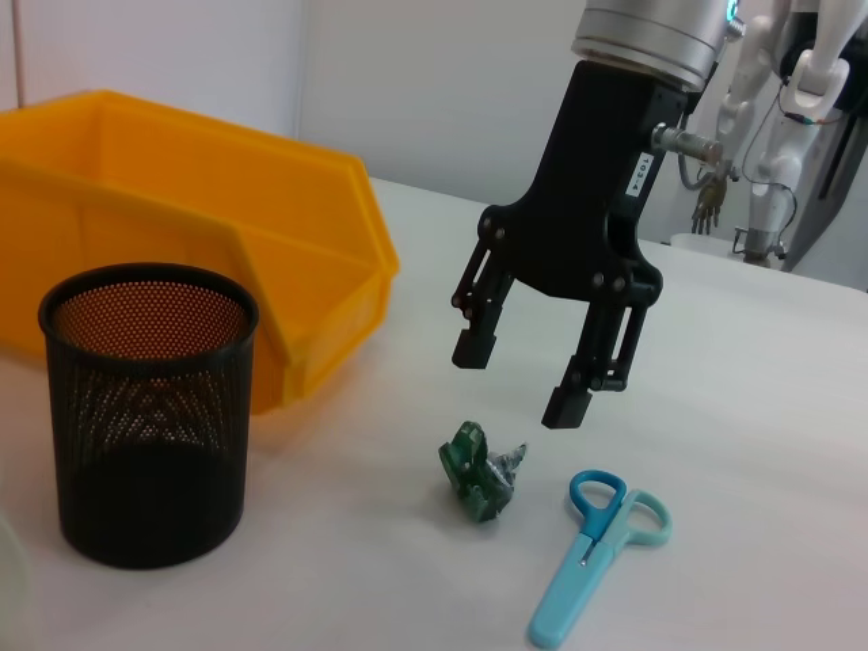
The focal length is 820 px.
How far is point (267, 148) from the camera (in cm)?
49.5
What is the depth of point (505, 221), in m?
0.340
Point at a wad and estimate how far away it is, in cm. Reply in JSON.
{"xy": [479, 468], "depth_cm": 39.6}
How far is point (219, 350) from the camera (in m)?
0.308
